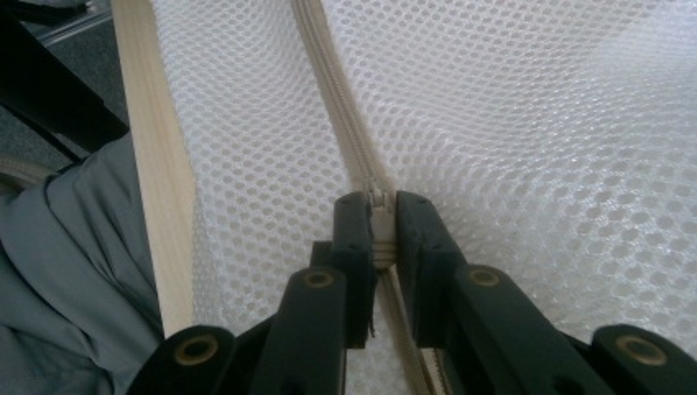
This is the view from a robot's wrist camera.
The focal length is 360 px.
Estimate the real-world distance between point 577,185 and the cream zipper @ 346,124. (Unit: cm) Leave out the unit. Answer: 7.0
Of point 403,185 and point 198,374, which has the smaller depth? Answer: point 198,374
Which of point 577,185 or point 329,140 is the shorter distance from the camera? Answer: point 577,185
What's the depth to point 633,18? (Unit: cm) Leave out the unit. Answer: 11.9
Is the distance from the camera to point 120,321 greater than the distance to the cream zipper @ 346,124? Write 1 for yes and 0 for no. Answer: 1
